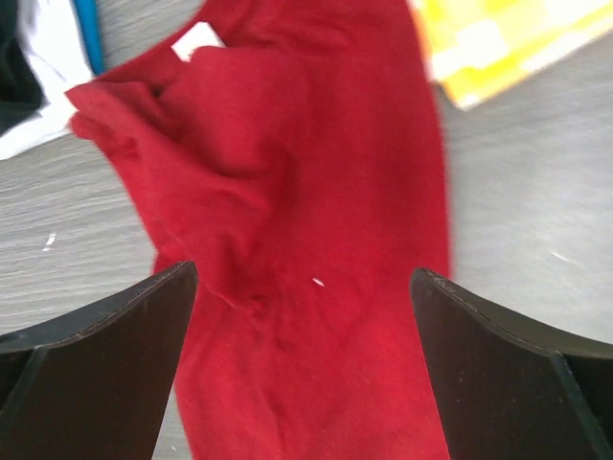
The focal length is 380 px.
<question>Relative to my fingertips, how far to the side is the white label located at x=201, y=35? In inches, please. Answer in JSON. Positive means left.</question>
<answer>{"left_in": 2.6}</answer>
<question>Which way, and how far, should the hand shift sideways to be centered on the red cloth located at x=278, y=158? In inches, please. Answer in JSON. Positive means left.</question>
<answer>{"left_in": 0.6}</answer>
<question>If you want to line up with the blue cloth located at x=97, y=57, is it a left or a right move? Answer in JSON.</question>
<answer>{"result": "left"}</answer>
<question>What's the along-axis gap between the gripper tips and the white label located at x=201, y=35? In inches, please. Answer in JSON.</question>
<answer>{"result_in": 6.3}</answer>
